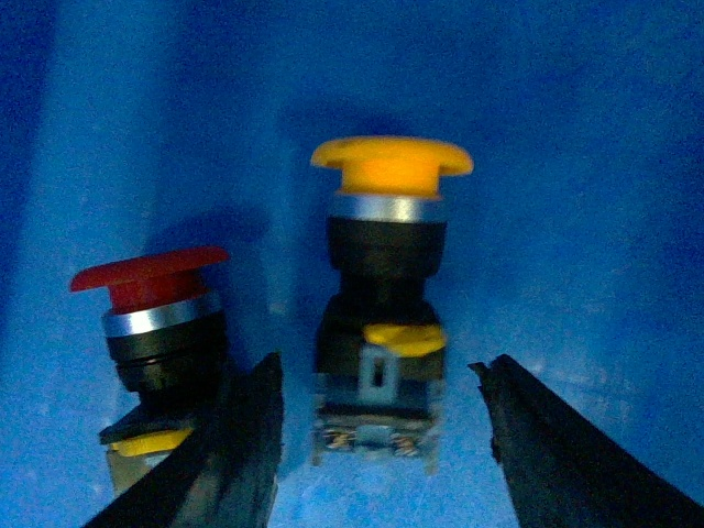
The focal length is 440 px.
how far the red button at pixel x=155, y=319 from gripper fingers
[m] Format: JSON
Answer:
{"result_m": 0.059}
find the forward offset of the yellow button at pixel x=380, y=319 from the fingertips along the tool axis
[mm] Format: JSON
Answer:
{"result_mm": 10}
